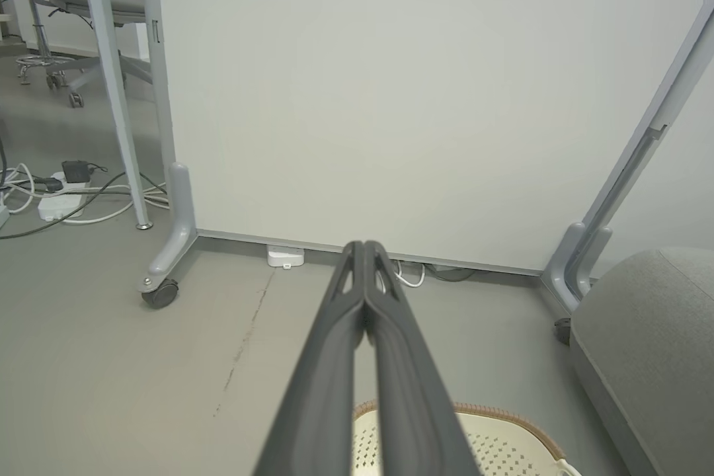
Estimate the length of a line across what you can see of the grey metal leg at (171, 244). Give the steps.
Physical size ≈ 23.7 cm
Opposite edges: (161, 284), (189, 177)
Size in the image = √((189 - 161)² + (284 - 177)²) = 111 px
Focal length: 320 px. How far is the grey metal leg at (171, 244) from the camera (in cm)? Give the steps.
Depth = focal length × physical size / size in the image = 320 × 23.7 / 111 = 68.3 cm
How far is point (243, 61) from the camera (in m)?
0.59
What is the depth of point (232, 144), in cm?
66.9
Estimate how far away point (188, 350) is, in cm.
59.1
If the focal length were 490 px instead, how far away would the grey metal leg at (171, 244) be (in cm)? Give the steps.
Depth = focal length × physical size / size in the image = 490 × 23.7 / 111 = 104.6 cm
